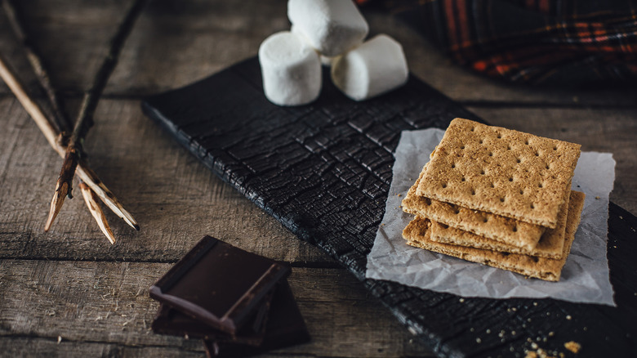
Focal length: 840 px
Prompt: From the graham cracker @ column 502, row 258, how far is the white marshmallow @ column 289, row 69?
Response: 142 millimetres

Prompt: What's the real length of the chocolate piece @ column 219, row 284, longest dimension?
Response: 52 millimetres

Prompt: What's the minimum gripper opening that fits around the chocolate piece @ column 219, row 284?
Response: 35 millimetres

Prompt: Edge to edge, how wide is the white parchment paper @ column 481, row 276?
Response: 89 millimetres

Prompt: Could you tell me how long the graham cracker @ column 502, row 258 is in the real world?
Response: 63 millimetres

Prompt: depth check: the white marshmallow @ column 289, row 69 vs the graham cracker @ column 502, row 258, which is farther
Response: The white marshmallow

Prompt: Width across the stack of graham crackers @ column 497, row 200, please.
Response: 65 millimetres

Prompt: For a two-finger grasp, how wide is the white marshmallow @ column 289, row 69?
Response: 29 millimetres

